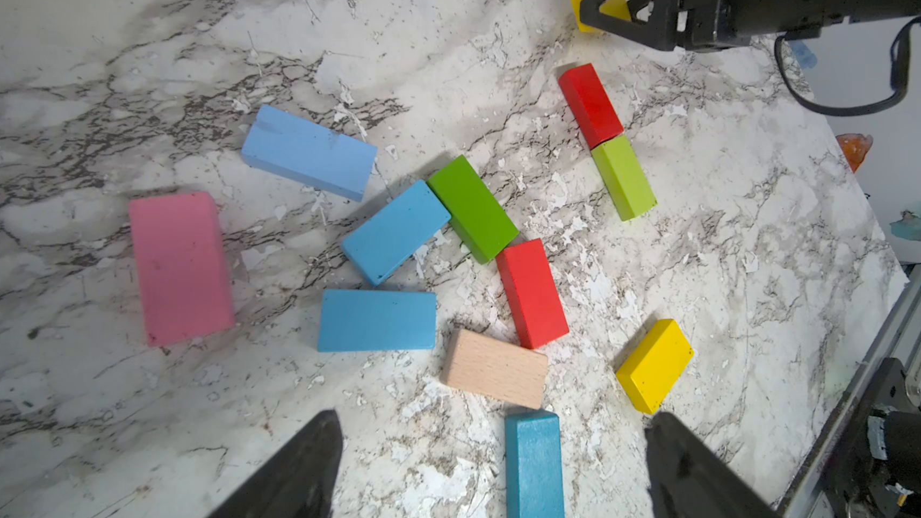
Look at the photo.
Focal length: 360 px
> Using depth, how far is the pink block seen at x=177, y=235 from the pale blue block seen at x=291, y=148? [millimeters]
61 mm
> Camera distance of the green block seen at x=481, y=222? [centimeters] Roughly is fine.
22 cm
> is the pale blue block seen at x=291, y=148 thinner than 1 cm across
no
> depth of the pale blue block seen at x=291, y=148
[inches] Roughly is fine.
7 in
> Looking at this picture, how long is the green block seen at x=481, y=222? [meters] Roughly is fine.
0.06 m
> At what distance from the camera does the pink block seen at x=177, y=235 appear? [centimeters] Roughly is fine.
16 cm
